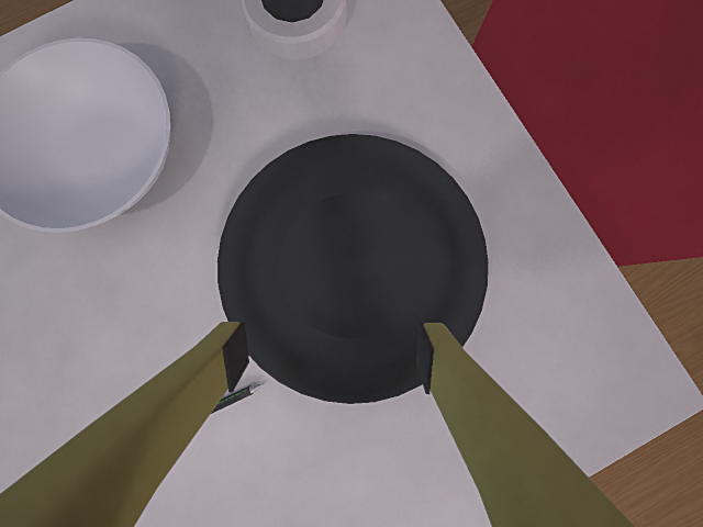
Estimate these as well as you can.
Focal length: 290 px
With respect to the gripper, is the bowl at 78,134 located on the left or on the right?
Should be left.
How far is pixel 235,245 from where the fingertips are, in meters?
0.14 meters from the fingertips.
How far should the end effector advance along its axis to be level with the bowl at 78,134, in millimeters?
About 160 millimeters along the axis.
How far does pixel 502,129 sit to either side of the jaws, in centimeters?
Just about 14 centimeters right.
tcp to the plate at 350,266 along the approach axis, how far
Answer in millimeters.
112 millimeters more.
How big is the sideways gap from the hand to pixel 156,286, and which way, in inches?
Approximately 6 inches left.
